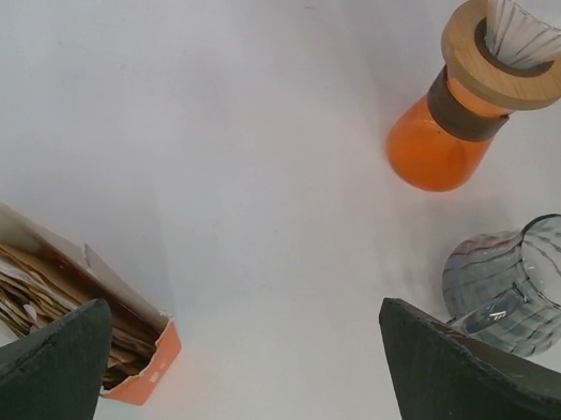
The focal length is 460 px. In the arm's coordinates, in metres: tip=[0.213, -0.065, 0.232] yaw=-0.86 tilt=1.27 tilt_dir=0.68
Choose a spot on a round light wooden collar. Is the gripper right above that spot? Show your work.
Round light wooden collar: pixel (517, 92)
Going straight down, the gripper lands at: (221, 386)
Error right in the image ≈ 0.196 m
Error up in the image ≈ 0.181 m
Image right, in the arm's axes = (cos(yaw), sin(yaw)) = (cos(-0.86), sin(-0.86)) = (0.652, -0.758)
Image up, in the arm's axes = (-sin(yaw), cos(yaw)) = (0.758, 0.652)
Move = error right · image right + error up · image up = 0.196 · (0.652, -0.758) + 0.181 · (0.758, 0.652) = (0.265, -0.031) m
Target = tip + move = (0.213, -0.065) + (0.265, -0.031) = (0.478, -0.096) m
Length of the move = √(0.265² + (-0.031)²) = 0.267 m
Lined up (within 0.02 m)? 0.267 ≥ 0.02, so no
